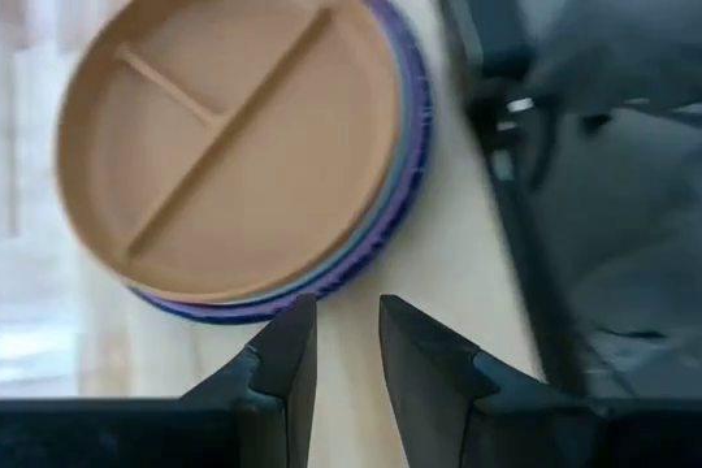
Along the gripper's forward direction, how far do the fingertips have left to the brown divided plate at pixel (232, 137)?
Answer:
0.129 meters
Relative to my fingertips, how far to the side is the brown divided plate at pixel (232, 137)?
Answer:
left 0.052 meters
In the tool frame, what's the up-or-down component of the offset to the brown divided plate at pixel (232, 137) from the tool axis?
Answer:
up 0.030 meters
